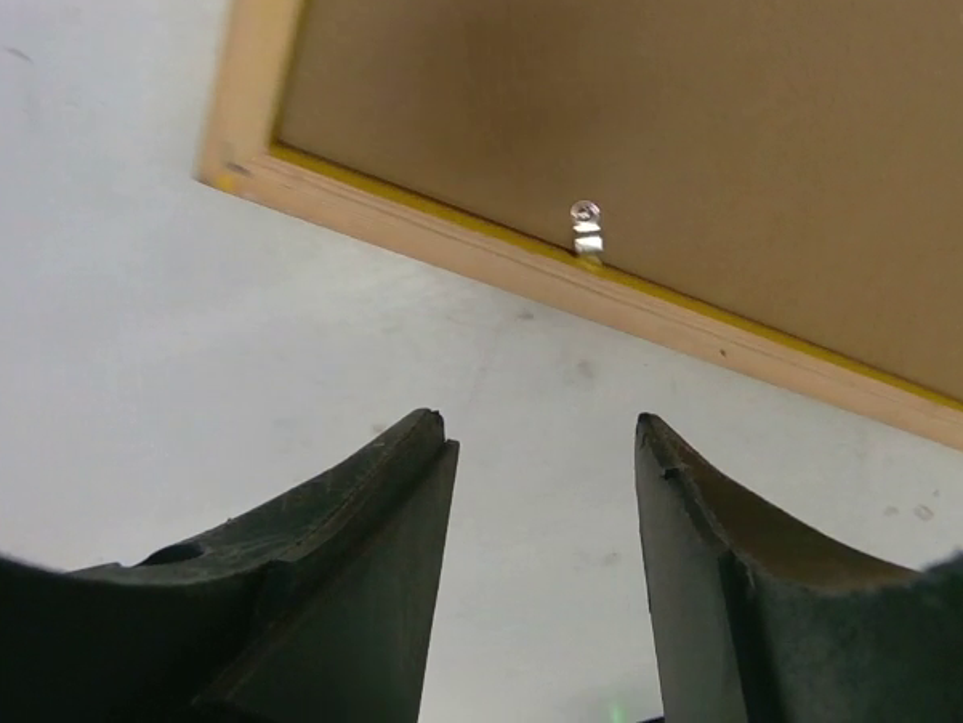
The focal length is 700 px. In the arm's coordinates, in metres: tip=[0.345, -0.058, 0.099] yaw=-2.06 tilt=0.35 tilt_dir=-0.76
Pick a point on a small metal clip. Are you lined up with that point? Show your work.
Small metal clip: at (587, 217)
Spot straight below the gripper: (522, 256)
Error right in the image ≈ 0.022 m
Error up in the image ≈ 0.013 m
Image right, in the arm's axes = (cos(yaw), sin(yaw)) = (cos(-2.06), sin(-2.06)) = (-0.470, -0.883)
Image up, in the arm's axes = (-sin(yaw), cos(yaw)) = (0.883, -0.470)
Move = error right × image right + error up × image up = 0.022 × (-0.470, -0.883) + 0.013 × (0.883, -0.470) = (0.001, -0.026) m
New position = tip + move = (0.345, -0.058) + (0.001, -0.026) = (0.346, -0.084) m
Length of the move = √(0.001² + (-0.026)²) = 0.026 m
Lined up (within 0.02 m)? 0.026 ≥ 0.02, so no
